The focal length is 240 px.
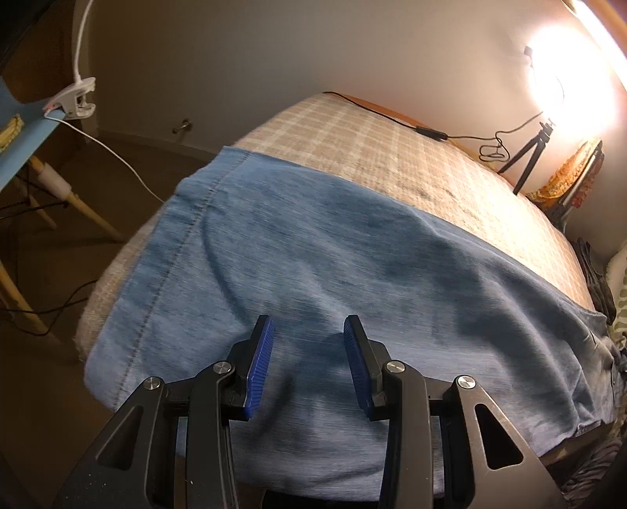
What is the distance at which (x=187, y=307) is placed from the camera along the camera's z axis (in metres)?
0.119

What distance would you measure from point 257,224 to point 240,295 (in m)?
0.050

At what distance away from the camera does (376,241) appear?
0.550ft

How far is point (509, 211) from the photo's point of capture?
301 millimetres

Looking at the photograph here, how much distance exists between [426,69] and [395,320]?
21.54 inches

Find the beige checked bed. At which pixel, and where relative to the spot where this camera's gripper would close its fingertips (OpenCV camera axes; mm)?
(392, 157), offset (114, -174, 160)

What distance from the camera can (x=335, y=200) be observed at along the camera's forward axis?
18.0 cm

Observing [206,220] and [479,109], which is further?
[479,109]

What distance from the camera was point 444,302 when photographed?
5.89 inches

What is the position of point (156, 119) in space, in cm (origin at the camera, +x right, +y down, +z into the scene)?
(-64.6, -59.2, 72.6)

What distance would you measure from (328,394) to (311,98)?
1.609ft

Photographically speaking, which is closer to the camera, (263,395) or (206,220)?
(263,395)

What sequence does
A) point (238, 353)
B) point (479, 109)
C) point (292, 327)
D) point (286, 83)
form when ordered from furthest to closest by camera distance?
point (286, 83) > point (479, 109) > point (292, 327) > point (238, 353)

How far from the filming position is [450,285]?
155 millimetres

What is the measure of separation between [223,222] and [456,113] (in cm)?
56.9

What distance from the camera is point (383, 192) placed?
0.230m

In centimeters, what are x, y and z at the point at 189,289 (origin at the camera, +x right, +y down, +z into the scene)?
(-6.9, 1.7, 12.5)

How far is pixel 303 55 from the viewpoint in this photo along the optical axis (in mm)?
431
